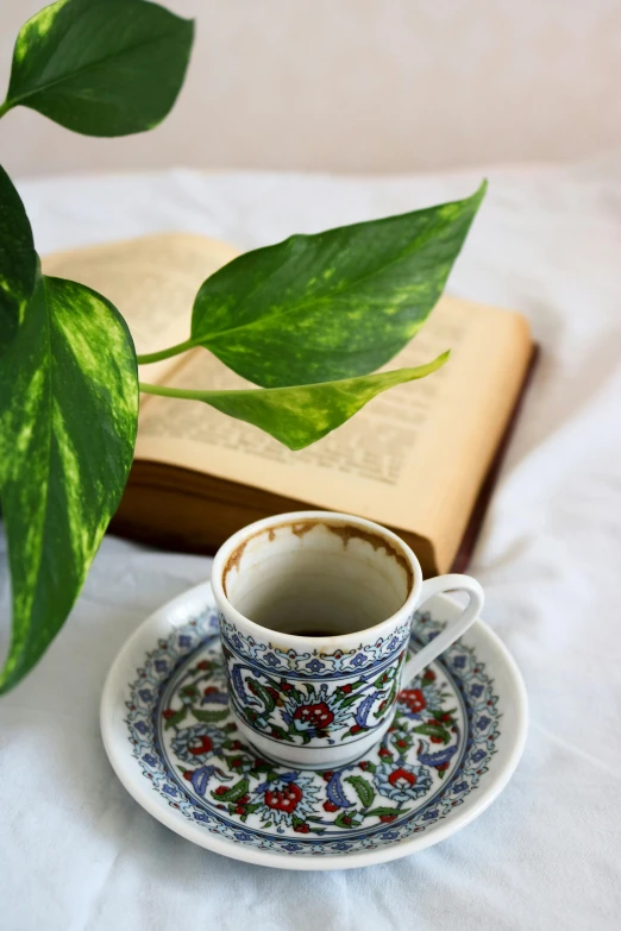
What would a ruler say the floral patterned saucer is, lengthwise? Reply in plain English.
around 12.1 centimetres
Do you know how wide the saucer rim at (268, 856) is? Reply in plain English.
That'd be about 11.3 centimetres.
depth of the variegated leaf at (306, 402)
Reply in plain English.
35.6 centimetres, roughly.
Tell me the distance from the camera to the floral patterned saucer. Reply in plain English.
About 38.3 centimetres from the camera.
